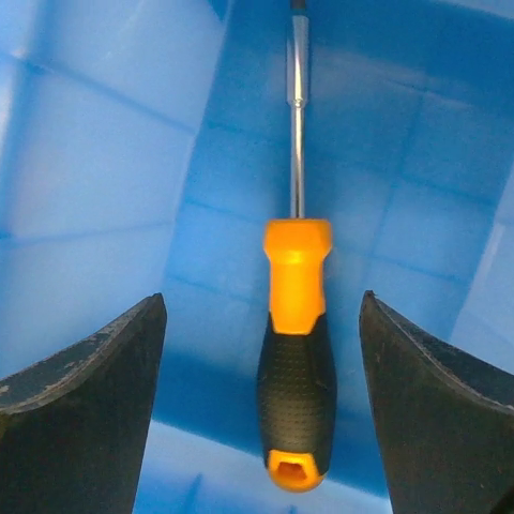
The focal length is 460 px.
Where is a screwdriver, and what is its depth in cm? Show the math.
Location: (295, 374)
Opposite edges: (265, 246), (331, 246)
Size in the image = 331 - 265 = 66 px
True size ≈ 2.5 cm
Depth = focal length * true size / size in the image = 460 * 2.5 / 66 = 17.4 cm
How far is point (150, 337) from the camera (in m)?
0.129
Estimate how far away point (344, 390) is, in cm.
20.0
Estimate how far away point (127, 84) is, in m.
0.128
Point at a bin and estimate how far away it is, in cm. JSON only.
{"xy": [513, 115], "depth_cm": 17.8}
